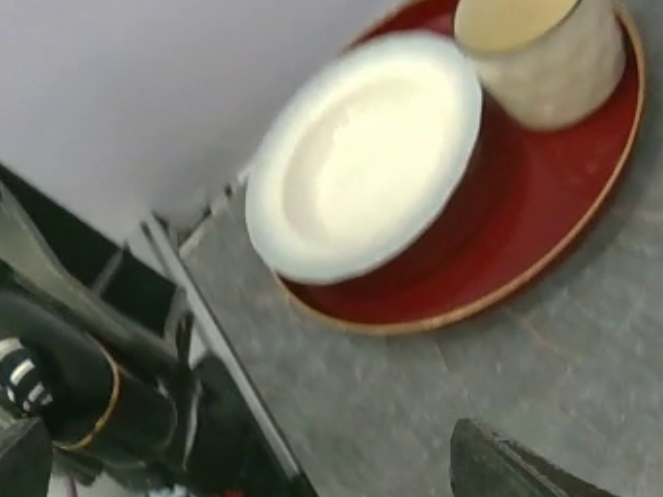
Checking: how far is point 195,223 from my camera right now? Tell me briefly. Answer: Roughly 76 cm from the viewpoint.
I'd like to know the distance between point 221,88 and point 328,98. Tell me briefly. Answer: About 16 cm, straight-line.
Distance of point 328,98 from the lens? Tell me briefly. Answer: 64 cm.
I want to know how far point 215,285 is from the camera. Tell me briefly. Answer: Close to 68 cm.
